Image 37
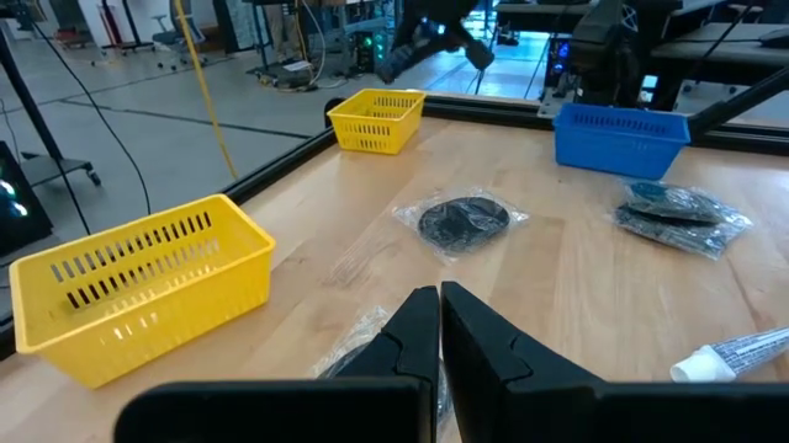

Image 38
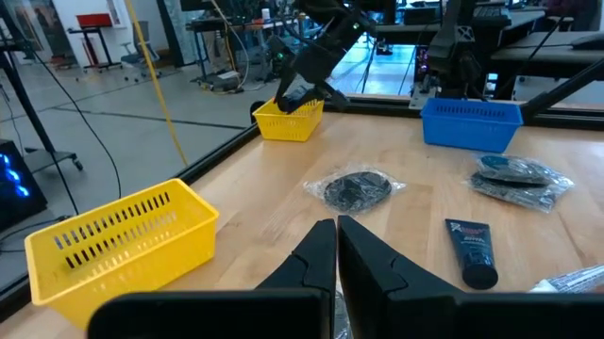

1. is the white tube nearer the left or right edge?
right
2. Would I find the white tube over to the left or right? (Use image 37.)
right
